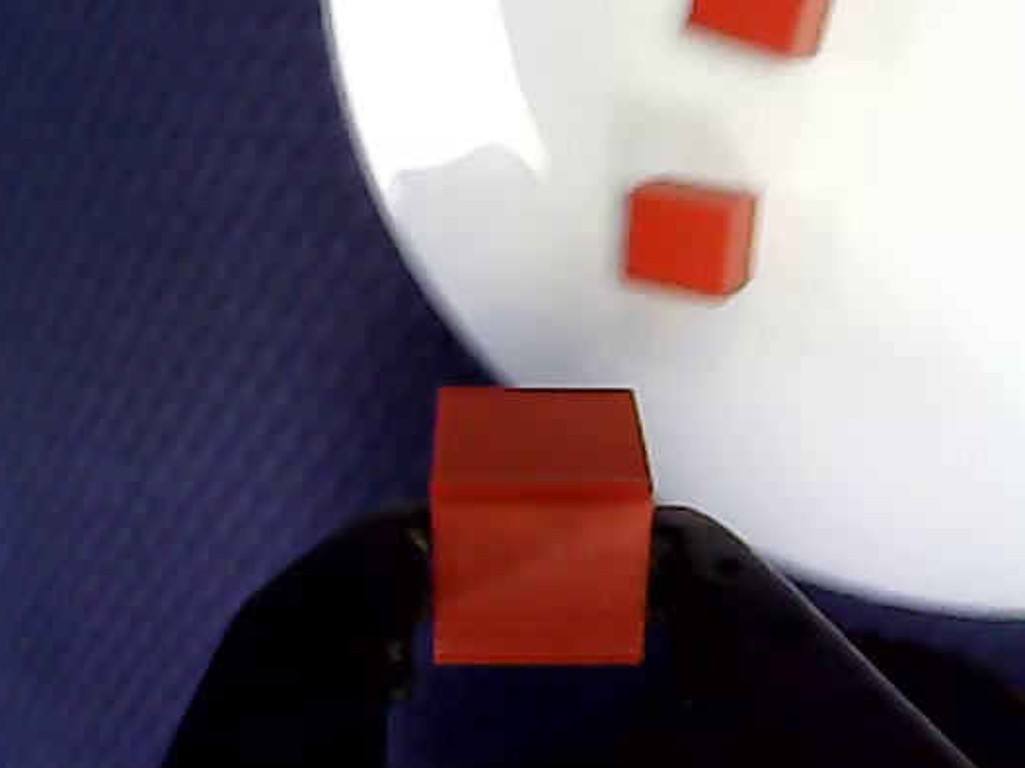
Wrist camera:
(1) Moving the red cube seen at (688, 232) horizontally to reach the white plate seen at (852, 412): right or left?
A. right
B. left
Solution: A. right
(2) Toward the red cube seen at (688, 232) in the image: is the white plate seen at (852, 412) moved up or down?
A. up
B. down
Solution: A. up
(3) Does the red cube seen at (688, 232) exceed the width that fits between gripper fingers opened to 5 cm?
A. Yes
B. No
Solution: B. No
